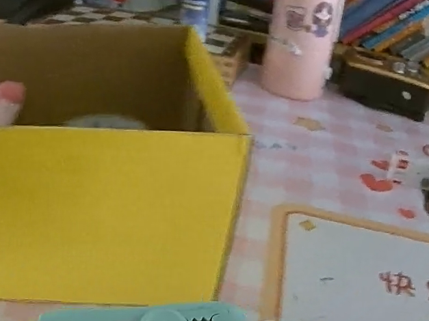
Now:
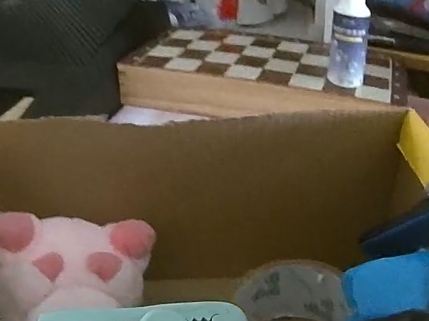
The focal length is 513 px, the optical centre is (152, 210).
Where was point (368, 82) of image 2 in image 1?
[209, 42]
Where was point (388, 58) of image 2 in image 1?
[237, 33]
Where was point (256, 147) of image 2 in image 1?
[90, 43]
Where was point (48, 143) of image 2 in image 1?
out of view
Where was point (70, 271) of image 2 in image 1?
out of view
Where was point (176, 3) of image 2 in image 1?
out of view
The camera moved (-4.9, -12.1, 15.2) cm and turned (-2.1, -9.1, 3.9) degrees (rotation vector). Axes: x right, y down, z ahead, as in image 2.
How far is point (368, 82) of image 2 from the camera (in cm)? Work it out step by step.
Same point in image 1: (209, 42)
Lens distortion: too large to triangulate
Depth ≈ 43.8 cm
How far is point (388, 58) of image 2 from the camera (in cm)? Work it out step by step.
Same point in image 1: (237, 33)
Lens distortion: too large to triangulate
Depth ≈ 49.6 cm
